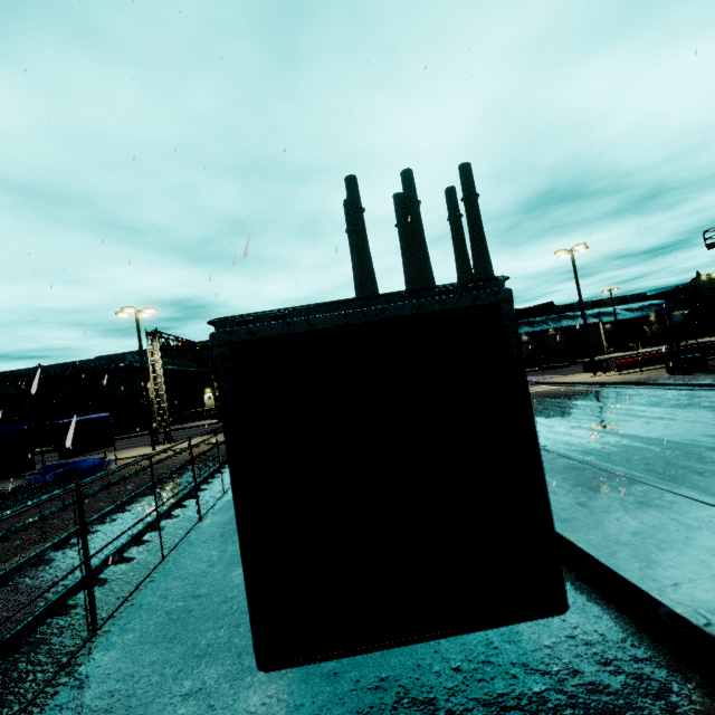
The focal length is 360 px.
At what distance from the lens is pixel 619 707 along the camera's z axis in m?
3.30

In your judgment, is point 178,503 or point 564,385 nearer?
point 178,503

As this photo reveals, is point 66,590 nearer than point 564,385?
Yes

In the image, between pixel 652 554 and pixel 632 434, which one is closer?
pixel 652 554

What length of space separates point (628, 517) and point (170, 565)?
8.36 metres

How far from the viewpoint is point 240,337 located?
9.76 feet

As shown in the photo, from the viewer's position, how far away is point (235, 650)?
482 cm

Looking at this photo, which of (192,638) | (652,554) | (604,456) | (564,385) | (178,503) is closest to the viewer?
(652,554)

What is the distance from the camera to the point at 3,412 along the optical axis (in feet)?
155

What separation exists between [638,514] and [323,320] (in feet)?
20.6

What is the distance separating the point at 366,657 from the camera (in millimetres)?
4348

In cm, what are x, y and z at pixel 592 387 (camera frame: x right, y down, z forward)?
(1550, 195, 2356)

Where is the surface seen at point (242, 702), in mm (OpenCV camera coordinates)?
(-1280, 3852, 3996)

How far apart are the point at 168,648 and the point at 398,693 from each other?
3417mm

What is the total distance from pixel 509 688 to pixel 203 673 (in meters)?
3.65

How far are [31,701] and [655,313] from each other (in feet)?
277

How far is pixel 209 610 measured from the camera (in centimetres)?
583

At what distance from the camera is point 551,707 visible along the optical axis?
339 centimetres

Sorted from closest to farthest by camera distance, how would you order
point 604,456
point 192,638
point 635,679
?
point 635,679 → point 192,638 → point 604,456

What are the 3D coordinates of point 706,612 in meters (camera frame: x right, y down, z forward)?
(3.55, 2.59, 3.63)

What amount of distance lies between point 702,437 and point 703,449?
1319 millimetres

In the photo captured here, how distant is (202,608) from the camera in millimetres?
5922

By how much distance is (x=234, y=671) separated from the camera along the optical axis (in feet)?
14.6
